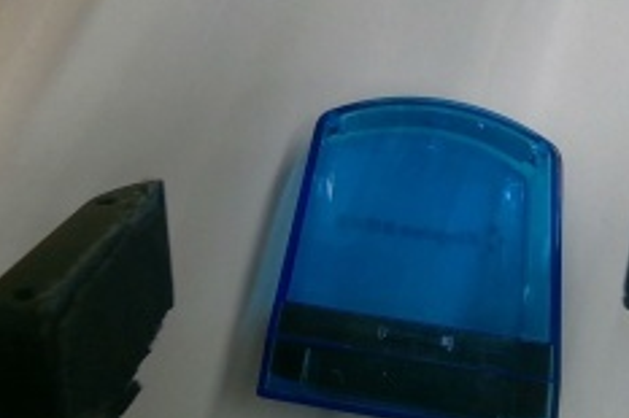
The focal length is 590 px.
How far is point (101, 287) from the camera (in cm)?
7.3
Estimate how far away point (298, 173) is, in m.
0.13
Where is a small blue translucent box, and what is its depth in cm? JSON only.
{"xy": [414, 338], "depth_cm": 10.1}
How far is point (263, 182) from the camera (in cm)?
13.2
